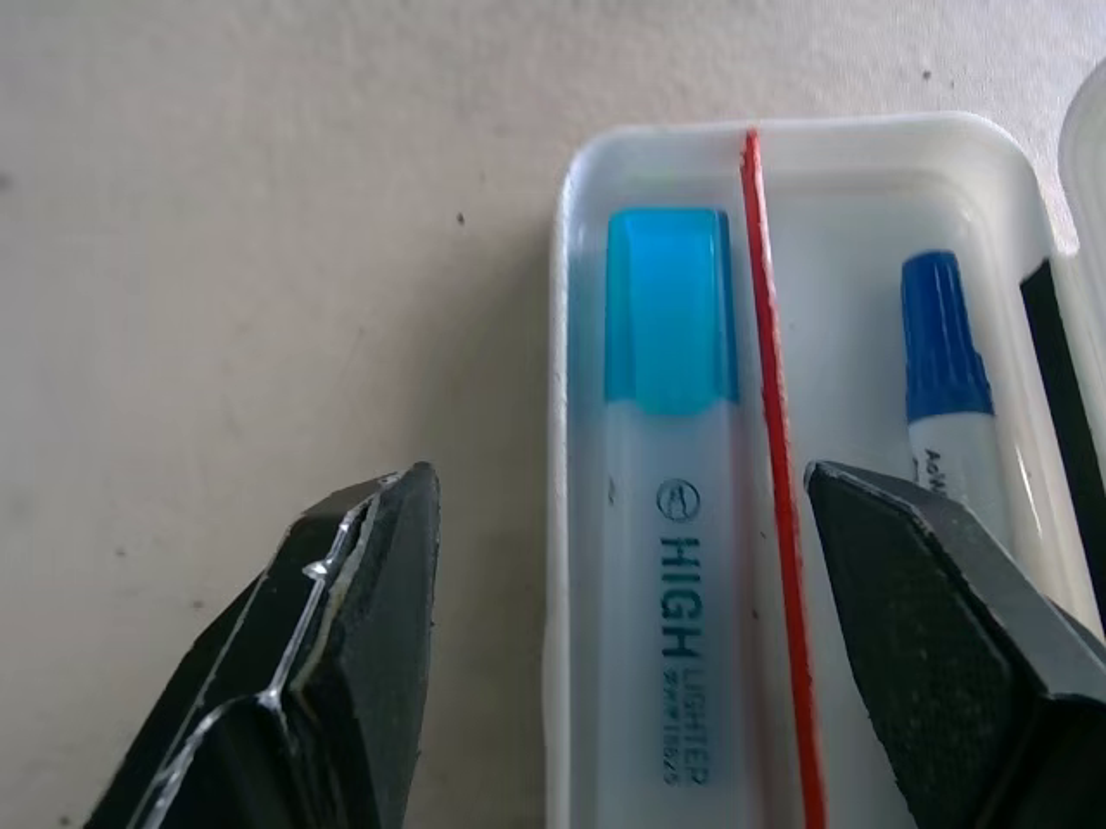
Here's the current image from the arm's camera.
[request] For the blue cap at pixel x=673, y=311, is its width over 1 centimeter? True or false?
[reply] True
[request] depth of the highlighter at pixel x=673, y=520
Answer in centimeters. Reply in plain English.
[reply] Seen from the camera, the highlighter at pixel x=673, y=520 lies at a depth of 11.2 centimeters.
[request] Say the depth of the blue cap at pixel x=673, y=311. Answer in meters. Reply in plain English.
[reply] Seen from the camera, the blue cap at pixel x=673, y=311 lies at a depth of 0.120 meters.
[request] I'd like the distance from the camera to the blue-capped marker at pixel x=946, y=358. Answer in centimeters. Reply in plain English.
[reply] In camera coordinates, the blue-capped marker at pixel x=946, y=358 has a depth of 11.5 centimeters.
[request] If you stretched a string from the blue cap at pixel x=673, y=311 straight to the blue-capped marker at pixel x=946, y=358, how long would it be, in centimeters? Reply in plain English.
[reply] The blue-capped marker at pixel x=946, y=358 lies at a distance from the blue cap at pixel x=673, y=311 of about 4.7 centimeters.
